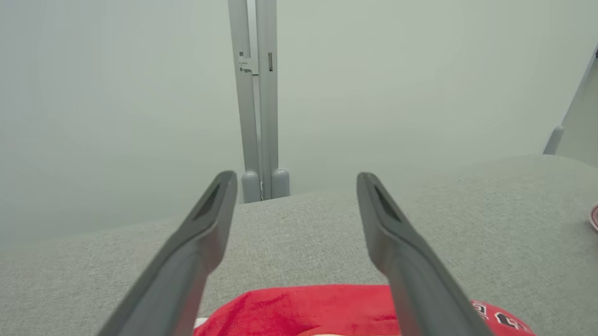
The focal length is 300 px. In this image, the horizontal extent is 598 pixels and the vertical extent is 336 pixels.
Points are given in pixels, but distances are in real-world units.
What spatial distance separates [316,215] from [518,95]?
2.606 feet

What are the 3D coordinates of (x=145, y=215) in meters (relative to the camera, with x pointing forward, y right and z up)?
(0.664, -0.348, -0.107)

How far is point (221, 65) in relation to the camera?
56.1 centimetres

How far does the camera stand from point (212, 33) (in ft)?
1.73

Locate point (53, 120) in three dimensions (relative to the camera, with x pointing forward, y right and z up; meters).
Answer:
(0.510, -0.441, 0.086)

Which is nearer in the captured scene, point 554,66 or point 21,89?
point 21,89

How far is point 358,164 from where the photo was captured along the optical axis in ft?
2.54

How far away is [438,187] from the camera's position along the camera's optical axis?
17.09 inches

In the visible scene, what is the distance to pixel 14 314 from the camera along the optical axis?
24.0 cm

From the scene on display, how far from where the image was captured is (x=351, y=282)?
277mm

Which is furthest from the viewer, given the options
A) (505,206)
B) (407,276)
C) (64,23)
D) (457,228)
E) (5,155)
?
(5,155)

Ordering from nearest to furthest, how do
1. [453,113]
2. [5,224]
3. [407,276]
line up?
[407,276], [5,224], [453,113]

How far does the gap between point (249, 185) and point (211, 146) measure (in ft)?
0.43

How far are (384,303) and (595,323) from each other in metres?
0.19

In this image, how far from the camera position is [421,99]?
29.03 inches

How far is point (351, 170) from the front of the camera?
30.45 inches

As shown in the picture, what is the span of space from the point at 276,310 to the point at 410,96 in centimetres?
63.8

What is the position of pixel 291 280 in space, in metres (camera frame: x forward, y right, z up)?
(0.278, -0.007, -0.104)

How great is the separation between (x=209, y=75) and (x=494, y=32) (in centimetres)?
66.4

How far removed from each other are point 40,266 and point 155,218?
387 mm

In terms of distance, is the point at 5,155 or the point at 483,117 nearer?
the point at 5,155

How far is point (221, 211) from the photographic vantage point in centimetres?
8.7

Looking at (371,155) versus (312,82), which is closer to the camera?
(312,82)
